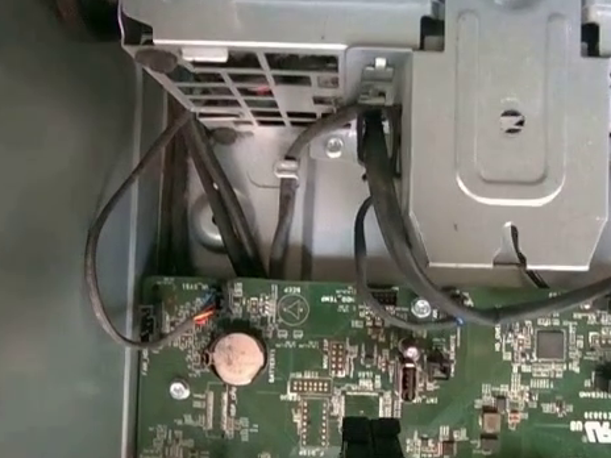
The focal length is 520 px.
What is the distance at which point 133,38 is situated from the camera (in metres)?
0.136

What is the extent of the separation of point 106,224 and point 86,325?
0.035 m

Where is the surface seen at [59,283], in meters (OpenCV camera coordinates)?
(-0.071, 0.016, 0.155)

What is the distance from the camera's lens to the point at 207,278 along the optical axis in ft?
0.688

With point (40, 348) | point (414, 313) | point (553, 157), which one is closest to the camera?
point (553, 157)

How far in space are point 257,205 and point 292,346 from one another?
62 millimetres

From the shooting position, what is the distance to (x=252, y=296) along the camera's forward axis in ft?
0.685

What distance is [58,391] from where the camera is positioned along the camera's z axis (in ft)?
0.512

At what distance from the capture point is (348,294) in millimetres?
206

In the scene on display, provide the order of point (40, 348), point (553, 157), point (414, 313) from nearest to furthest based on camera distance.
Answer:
point (553, 157) → point (40, 348) → point (414, 313)

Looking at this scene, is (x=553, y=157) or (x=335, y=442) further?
(x=335, y=442)

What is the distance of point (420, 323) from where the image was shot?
204 mm

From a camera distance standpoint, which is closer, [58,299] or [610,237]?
[58,299]

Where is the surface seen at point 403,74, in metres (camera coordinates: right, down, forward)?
(0.025, -0.040, 0.133)

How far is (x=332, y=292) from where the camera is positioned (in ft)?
0.678

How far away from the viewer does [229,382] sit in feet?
0.660

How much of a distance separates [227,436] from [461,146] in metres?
0.148

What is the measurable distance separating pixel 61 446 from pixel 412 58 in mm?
148

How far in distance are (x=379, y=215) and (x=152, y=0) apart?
0.079 metres

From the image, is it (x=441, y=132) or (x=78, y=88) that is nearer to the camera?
(x=441, y=132)

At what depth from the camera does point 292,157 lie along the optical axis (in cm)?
22.1

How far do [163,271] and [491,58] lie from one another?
0.155 m

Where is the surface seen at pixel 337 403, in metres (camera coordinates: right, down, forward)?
(0.013, 0.069, 0.204)
